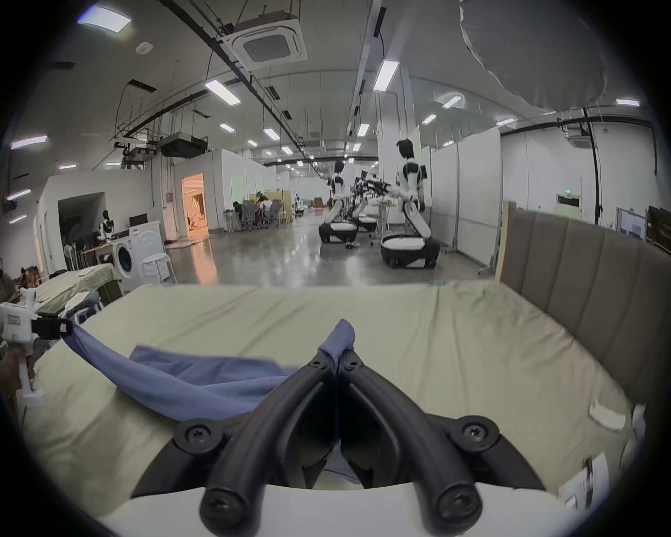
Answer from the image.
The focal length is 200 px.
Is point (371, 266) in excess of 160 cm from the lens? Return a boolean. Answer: True
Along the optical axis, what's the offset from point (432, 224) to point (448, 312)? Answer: -315 cm
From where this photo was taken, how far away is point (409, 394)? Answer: 30 cm
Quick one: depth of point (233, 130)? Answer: 632 cm
